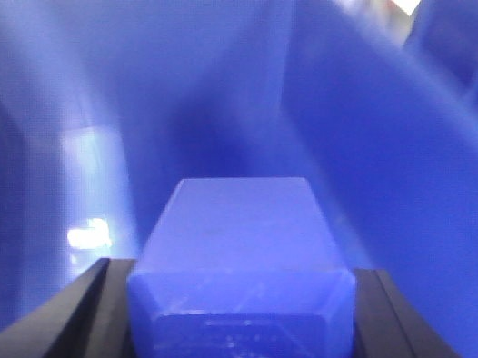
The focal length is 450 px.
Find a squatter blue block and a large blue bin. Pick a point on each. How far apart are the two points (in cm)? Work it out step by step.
Squatter blue block: pixel (243, 286), depth ≈ 8.2 cm
Large blue bin: pixel (87, 104), depth ≈ 45.6 cm
Offset across the image ≈ 18.3 cm
Depth offset = 45.6 - 8.2 = 37.4 cm
Straight-line distance = √(offset across the image² + depth offset²) = √(18.3² + 37.4²) = 41.6 cm
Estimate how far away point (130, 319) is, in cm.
8.8
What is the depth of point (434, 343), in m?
0.084
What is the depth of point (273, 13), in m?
0.427
